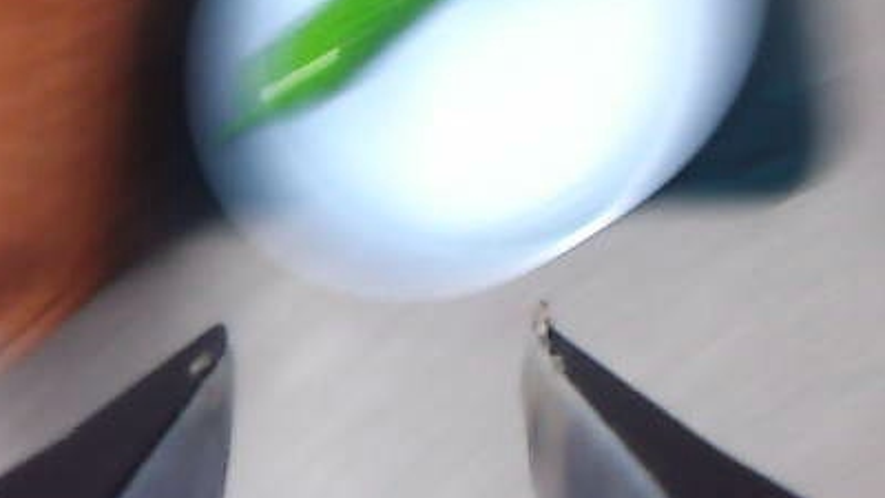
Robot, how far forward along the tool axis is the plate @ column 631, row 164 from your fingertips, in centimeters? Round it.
20 centimeters

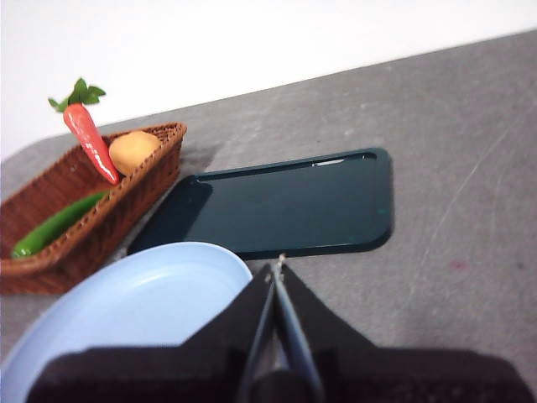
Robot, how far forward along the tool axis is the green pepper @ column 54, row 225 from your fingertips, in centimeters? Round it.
27 centimeters

